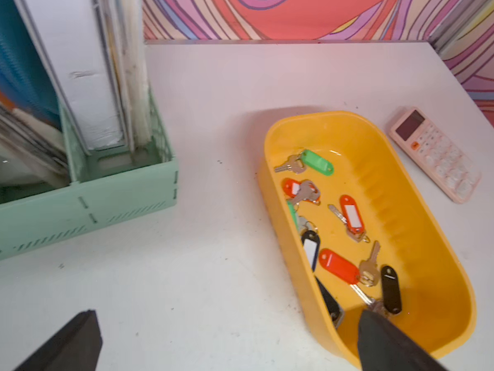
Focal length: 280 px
Is the red-tagged key at pixel 333,262 positioned on the right of my jaws? True or false?
true
Judging by the image, which way, down or up, should the silver key at pixel 295,166 go to reach the red-tagged key at pixel 333,262?
down
Looking at the image, is the silver key at pixel 295,166 to the left or to the right of the gripper's fingertips?
right
Would the fingertips undershoot the red-tagged key at pixel 333,262 if the gripper advanced 5 in? True or false?
true
